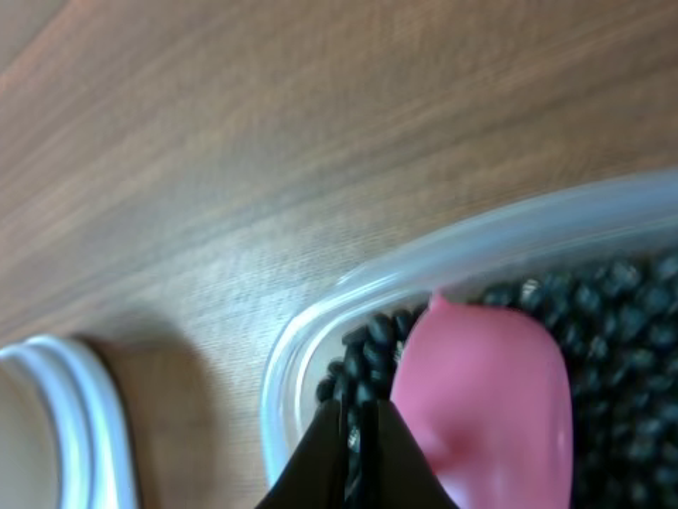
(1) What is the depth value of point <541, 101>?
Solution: approximately 0.172 meters
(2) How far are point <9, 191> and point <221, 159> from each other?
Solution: approximately 0.252 meters
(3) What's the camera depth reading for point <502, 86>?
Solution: approximately 0.181 meters
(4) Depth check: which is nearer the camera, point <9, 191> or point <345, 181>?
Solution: point <345, 181>
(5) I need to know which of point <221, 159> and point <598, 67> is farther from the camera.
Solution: point <221, 159>
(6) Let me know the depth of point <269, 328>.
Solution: approximately 0.239 meters
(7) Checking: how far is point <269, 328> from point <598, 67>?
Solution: approximately 0.185 meters
